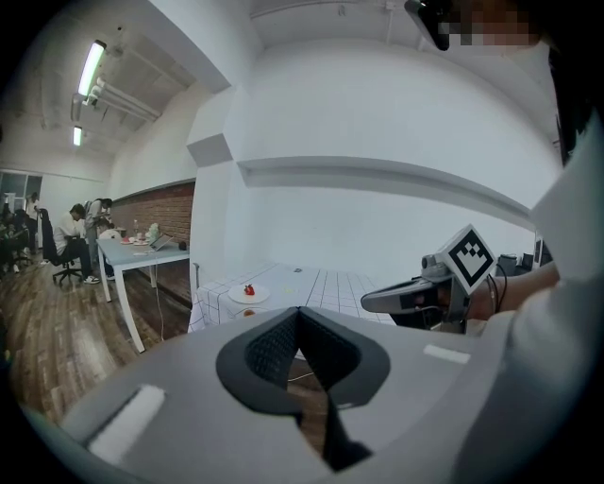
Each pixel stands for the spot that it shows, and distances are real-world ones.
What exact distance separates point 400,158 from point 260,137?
0.951 meters

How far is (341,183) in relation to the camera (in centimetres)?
93.0

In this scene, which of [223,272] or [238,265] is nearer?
[223,272]

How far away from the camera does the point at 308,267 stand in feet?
3.304

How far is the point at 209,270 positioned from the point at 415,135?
68.53 inches

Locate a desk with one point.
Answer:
(142,250)

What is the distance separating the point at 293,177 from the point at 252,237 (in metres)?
0.565

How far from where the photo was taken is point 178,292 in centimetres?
141.2

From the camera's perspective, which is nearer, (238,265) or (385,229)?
(385,229)

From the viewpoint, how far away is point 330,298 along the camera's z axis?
0.559 meters

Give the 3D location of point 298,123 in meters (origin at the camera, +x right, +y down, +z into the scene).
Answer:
(-0.017, -0.799, 0.812)

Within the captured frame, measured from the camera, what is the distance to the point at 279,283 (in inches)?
26.43

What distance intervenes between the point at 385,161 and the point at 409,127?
337 millimetres

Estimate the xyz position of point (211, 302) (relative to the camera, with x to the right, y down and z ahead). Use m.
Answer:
(-0.337, 0.233, 0.463)

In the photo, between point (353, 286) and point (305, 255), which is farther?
point (305, 255)

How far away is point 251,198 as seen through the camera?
1086 millimetres

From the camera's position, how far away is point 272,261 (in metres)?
1.066

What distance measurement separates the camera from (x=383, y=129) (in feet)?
2.272
